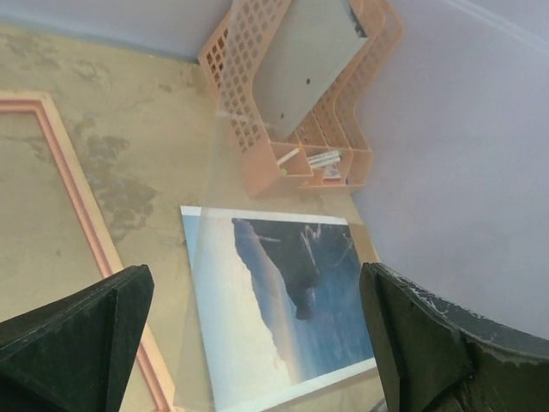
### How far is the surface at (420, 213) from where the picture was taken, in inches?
It's about 31.4 in away.

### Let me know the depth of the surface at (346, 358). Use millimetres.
The camera is 629 mm from the surface at (346, 358).

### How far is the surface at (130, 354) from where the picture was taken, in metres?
The camera is 0.127 m from the surface at (130, 354).

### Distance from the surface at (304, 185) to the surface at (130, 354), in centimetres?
About 58.6 cm apart.

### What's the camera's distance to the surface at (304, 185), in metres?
0.696 m or so.

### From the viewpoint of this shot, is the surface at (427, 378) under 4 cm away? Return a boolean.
false

